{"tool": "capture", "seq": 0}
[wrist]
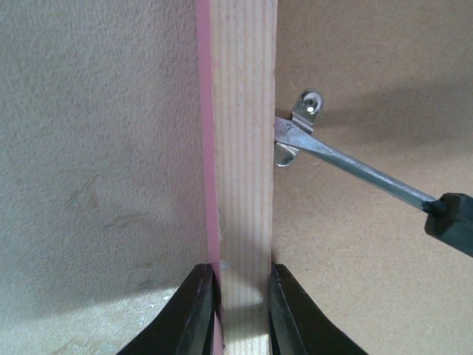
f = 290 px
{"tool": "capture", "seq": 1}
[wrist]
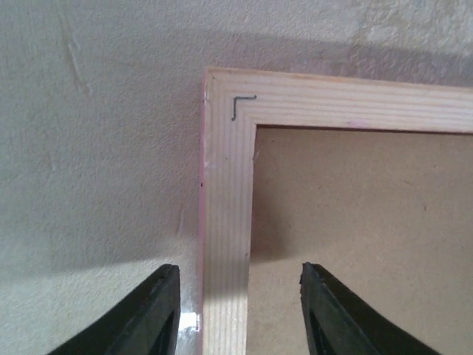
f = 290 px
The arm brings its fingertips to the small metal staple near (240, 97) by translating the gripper 0.0 inches to the left, 2.2 inches up and 0.6 inches forward.
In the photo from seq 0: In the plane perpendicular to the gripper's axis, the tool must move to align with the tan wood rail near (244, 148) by 0.0 inches to the right and 1.9 inches up.
